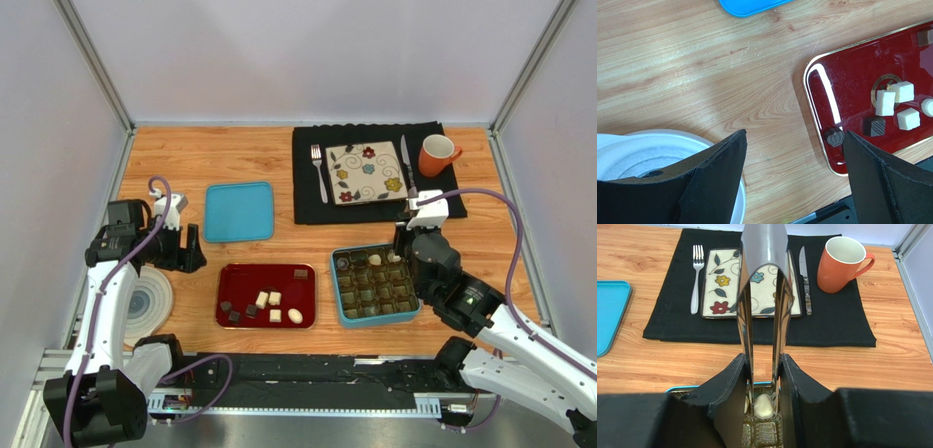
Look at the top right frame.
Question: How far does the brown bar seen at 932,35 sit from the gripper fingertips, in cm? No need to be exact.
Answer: 26 centimetres

